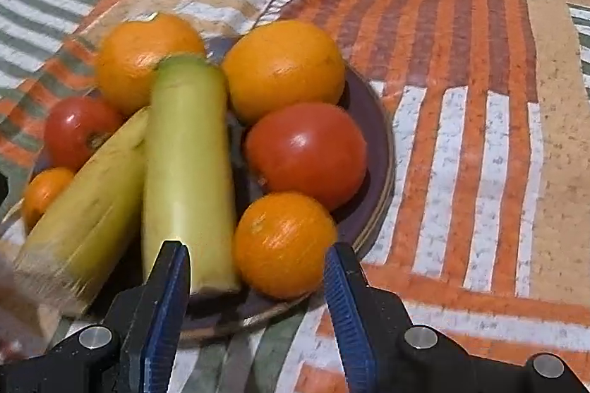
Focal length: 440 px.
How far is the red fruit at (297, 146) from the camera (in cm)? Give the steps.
Real size ≈ 5.0 cm
Edge pixels: (249, 132), (366, 168)
Size in the image = sqrt((366 - 249)^2 + (168 - 132)^2) = 122 px
Distance from the camera = focal length * real size / size in the image = 440 * 5.0 / 122 = 18.0 cm
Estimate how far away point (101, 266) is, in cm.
15.7
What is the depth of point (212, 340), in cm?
16.2
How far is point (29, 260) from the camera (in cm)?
14.1
